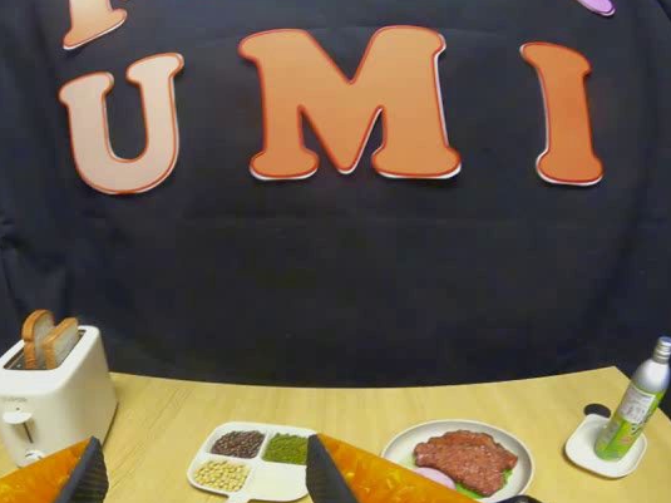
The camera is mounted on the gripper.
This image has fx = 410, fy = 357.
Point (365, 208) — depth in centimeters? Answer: 70.2 cm.
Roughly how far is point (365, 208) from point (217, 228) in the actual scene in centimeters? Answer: 27.0 cm.
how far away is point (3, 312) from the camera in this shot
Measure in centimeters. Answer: 75.2 cm.
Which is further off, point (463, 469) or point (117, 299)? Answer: Point (117, 299).
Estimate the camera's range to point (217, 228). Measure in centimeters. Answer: 72.8 cm.
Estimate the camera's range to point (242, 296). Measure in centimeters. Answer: 75.1 cm.
